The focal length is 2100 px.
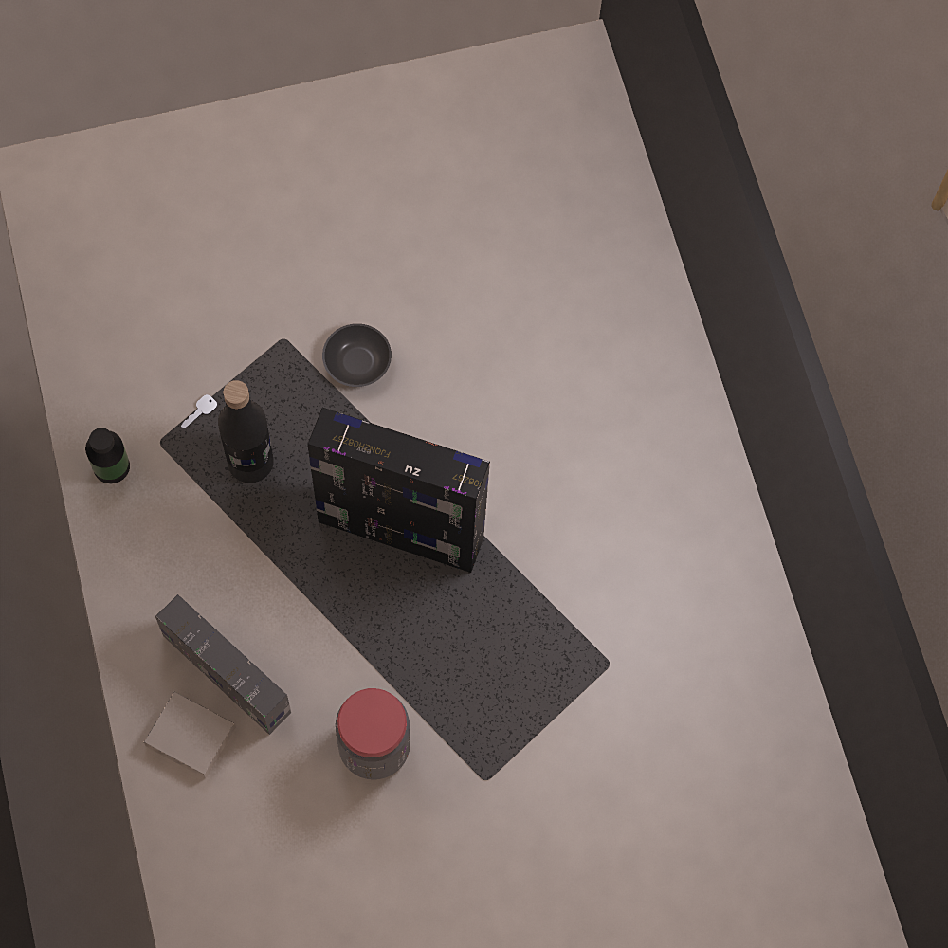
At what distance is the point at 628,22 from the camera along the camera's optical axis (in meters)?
2.839

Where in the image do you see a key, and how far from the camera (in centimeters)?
(201, 409), 275.6 centimeters

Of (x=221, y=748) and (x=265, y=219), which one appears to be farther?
(x=265, y=219)

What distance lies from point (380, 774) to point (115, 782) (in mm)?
859

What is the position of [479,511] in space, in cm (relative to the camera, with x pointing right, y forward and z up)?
(0.6, 251.8, -4.5)

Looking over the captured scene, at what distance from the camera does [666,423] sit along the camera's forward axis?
2769 millimetres

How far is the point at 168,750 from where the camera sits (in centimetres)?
257.5

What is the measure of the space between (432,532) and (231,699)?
327 mm

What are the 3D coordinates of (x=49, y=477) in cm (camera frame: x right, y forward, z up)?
(-70.0, 346.3, -0.5)

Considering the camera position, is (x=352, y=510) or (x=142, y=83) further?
(x=142, y=83)

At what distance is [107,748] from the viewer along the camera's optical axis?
3304 mm

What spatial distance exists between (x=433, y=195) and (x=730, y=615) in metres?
0.710

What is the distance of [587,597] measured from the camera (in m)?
2.681

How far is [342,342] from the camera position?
9.153 feet

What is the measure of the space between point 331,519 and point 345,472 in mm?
194

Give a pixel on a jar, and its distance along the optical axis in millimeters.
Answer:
[373, 734], 2486 millimeters

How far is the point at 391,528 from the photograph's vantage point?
2.631 m

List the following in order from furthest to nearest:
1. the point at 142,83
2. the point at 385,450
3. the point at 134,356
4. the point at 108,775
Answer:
the point at 142,83
the point at 108,775
the point at 134,356
the point at 385,450

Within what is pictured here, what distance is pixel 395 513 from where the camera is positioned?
257.1 centimetres
